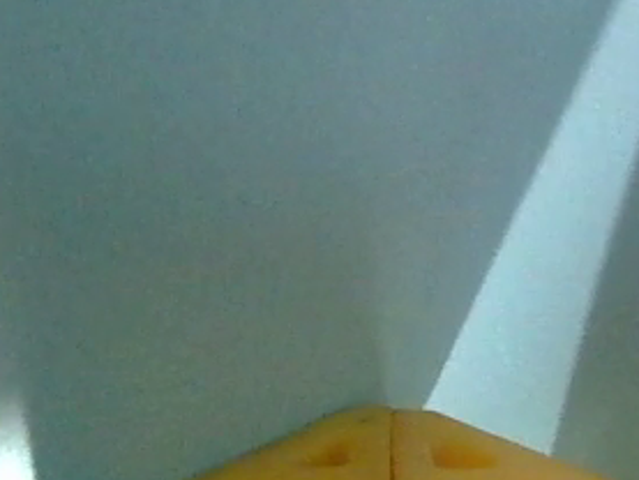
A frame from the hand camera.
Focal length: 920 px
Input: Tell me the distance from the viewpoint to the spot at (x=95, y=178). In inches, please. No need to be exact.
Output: 3 inches.
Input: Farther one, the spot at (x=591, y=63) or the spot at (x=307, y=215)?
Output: The spot at (x=591, y=63).
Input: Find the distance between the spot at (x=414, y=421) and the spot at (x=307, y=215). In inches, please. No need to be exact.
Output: 1 inch.
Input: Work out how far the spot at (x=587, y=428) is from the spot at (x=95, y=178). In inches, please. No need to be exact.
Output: 3 inches.
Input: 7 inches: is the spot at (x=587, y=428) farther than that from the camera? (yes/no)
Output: No.
